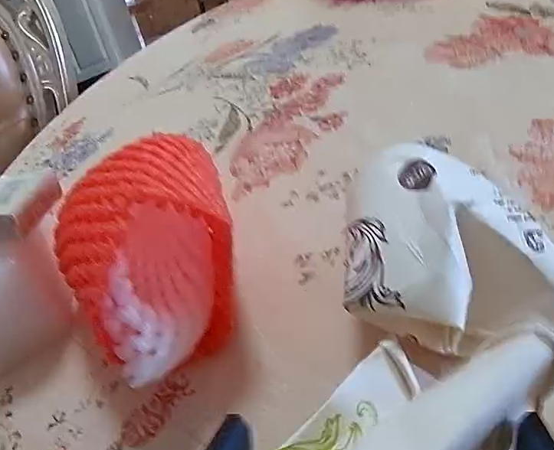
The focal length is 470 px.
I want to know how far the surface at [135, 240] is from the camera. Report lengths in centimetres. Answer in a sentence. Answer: From the lens, the surface at [135, 240] is about 13.9 centimetres away.
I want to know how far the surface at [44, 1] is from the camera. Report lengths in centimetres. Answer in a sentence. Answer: From the lens, the surface at [44, 1] is about 49.9 centimetres away.
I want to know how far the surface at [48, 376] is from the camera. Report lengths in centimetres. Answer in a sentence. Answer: From the lens, the surface at [48, 376] is about 19.6 centimetres away.
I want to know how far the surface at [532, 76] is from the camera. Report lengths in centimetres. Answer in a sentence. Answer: From the lens, the surface at [532, 76] is about 28.7 centimetres away.
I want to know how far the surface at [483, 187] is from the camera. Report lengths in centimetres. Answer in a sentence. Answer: From the lens, the surface at [483, 187] is about 14.1 centimetres away.
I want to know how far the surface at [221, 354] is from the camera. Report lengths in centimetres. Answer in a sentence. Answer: From the lens, the surface at [221, 354] is about 17.8 centimetres away.
